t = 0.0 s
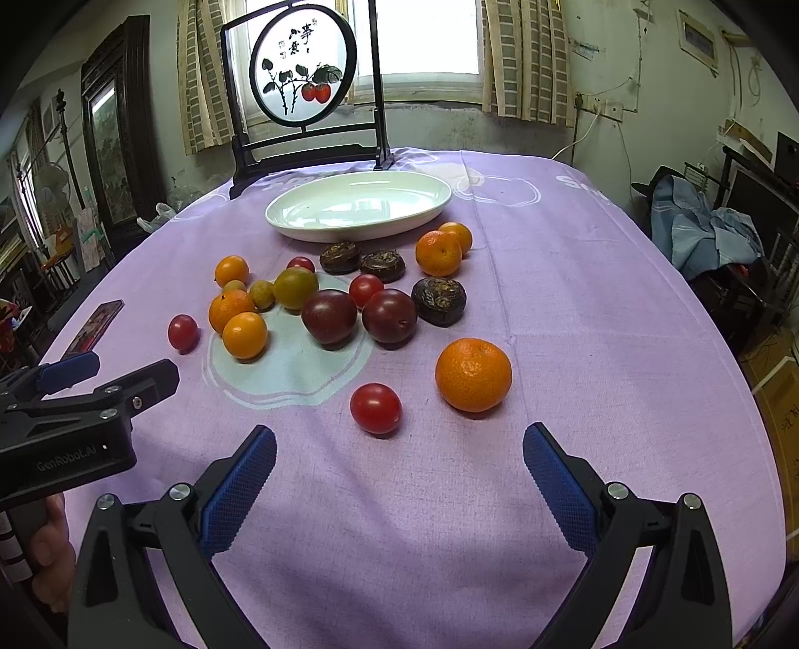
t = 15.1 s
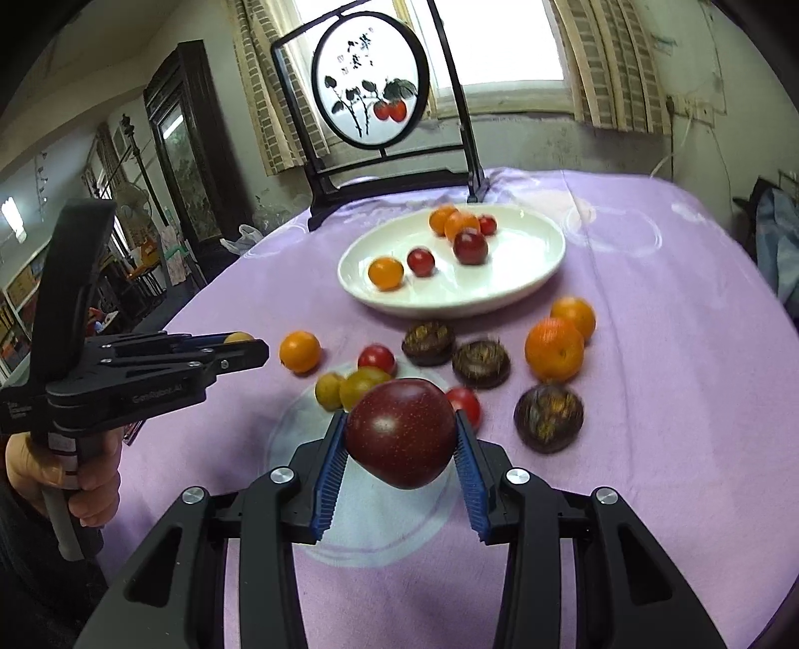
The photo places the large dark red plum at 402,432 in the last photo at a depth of 96 mm.
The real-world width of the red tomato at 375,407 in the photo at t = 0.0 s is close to 32 mm.
